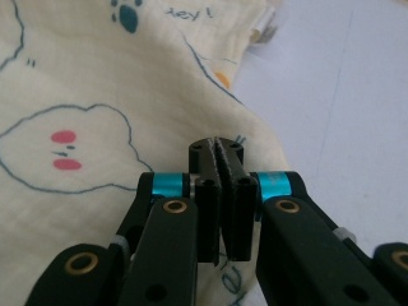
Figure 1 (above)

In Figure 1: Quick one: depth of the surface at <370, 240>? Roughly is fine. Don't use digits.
twelve centimetres

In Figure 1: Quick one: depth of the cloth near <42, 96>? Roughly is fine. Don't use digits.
eleven centimetres

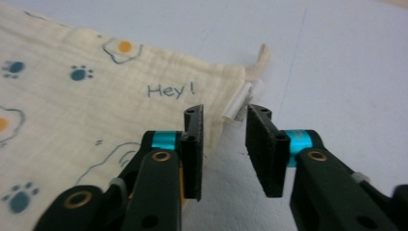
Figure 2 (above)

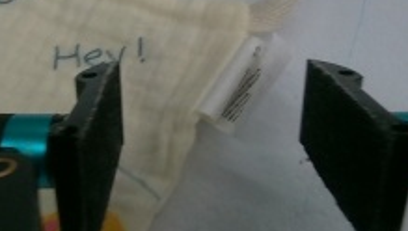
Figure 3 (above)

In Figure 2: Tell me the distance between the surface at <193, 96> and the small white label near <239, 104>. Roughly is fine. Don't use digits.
three centimetres

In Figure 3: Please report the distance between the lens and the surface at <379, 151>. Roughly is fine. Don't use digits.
seven centimetres

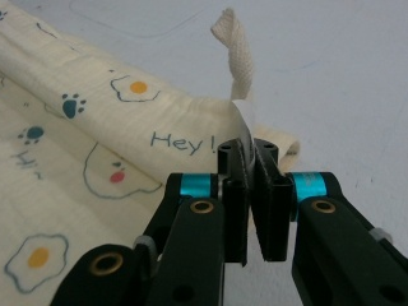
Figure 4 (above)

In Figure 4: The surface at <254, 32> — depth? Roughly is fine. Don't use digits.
twenty-six centimetres

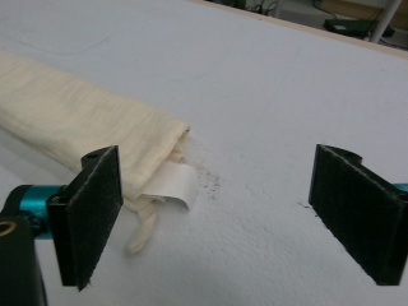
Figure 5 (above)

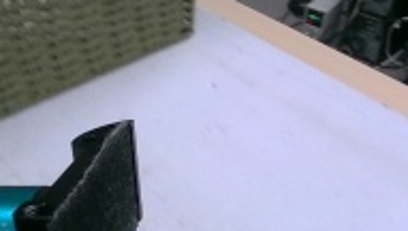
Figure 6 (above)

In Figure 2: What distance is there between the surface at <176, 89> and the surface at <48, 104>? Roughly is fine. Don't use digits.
eight centimetres

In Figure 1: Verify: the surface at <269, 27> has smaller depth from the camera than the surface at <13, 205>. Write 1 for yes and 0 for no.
0

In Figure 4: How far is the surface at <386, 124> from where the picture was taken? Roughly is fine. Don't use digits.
eighteen centimetres

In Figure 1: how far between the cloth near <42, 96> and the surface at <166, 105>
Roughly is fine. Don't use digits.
five centimetres

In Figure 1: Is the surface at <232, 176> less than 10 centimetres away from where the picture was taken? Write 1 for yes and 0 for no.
1

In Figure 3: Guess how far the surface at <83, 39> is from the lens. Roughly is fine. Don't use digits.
fourteen centimetres

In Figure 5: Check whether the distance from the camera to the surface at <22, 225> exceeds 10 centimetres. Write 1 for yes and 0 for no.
0

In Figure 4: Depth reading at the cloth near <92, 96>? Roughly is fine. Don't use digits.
eighteen centimetres

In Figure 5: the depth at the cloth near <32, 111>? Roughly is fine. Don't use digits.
nineteen centimetres

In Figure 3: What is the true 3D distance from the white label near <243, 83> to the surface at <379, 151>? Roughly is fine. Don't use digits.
seven centimetres

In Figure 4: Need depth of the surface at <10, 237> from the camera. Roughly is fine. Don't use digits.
fifteen centimetres

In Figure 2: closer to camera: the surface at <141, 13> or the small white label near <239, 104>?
the small white label near <239, 104>

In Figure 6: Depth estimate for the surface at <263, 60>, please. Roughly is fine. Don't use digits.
forty-four centimetres

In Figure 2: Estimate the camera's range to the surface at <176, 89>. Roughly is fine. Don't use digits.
fifteen centimetres

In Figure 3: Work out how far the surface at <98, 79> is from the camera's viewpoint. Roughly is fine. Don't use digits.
nine centimetres

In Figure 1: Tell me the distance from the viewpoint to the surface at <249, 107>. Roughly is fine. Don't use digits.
fourteen centimetres

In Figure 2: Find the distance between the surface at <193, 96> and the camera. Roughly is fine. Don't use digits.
fourteen centimetres

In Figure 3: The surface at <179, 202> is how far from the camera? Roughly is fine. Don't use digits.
twelve centimetres

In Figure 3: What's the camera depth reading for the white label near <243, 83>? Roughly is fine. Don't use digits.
thirteen centimetres

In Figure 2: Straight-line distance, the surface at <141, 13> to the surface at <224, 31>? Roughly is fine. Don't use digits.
eight centimetres

